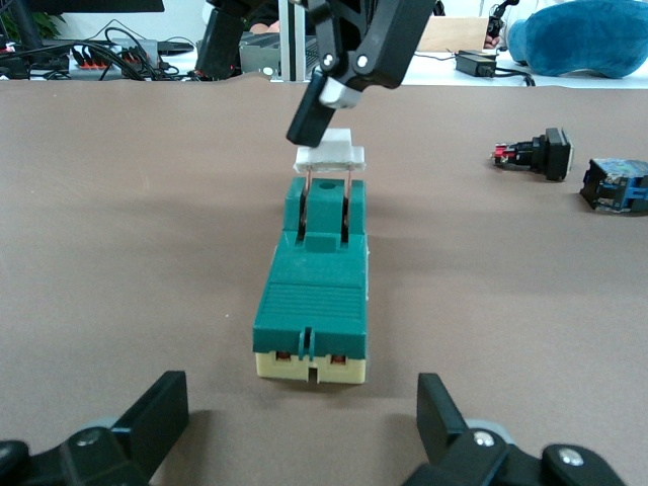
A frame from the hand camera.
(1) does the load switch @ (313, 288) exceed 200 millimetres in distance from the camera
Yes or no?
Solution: no
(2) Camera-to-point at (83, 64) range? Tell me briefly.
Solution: Roughly 729 millimetres.
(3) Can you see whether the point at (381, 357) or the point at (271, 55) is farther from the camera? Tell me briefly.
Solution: The point at (271, 55) is further away.
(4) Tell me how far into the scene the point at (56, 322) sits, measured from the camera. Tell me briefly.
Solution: Estimated at 188 millimetres.
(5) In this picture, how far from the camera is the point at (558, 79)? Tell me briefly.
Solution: I'd say 789 millimetres.
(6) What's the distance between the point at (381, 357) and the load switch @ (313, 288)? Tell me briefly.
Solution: Estimated: 43 millimetres.
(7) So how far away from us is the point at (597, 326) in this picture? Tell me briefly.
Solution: 189 millimetres from the camera.
